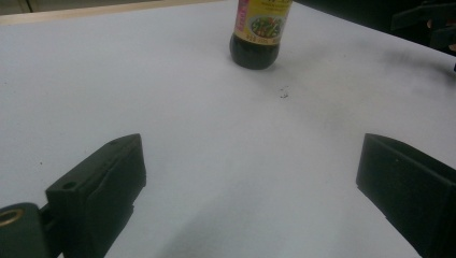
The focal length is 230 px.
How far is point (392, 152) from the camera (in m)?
0.08
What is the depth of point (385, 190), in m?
0.08
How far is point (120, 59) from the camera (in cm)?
27.1
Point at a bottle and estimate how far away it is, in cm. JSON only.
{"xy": [261, 13], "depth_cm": 25.4}
